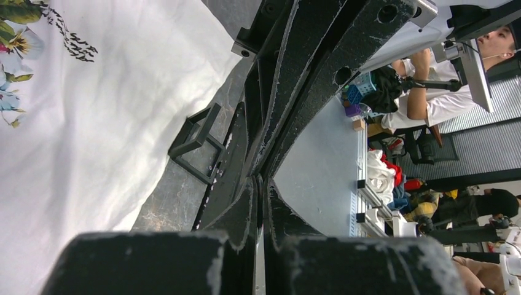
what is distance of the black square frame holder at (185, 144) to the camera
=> 0.332 m
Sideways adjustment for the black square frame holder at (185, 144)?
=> 0.097 m to the left
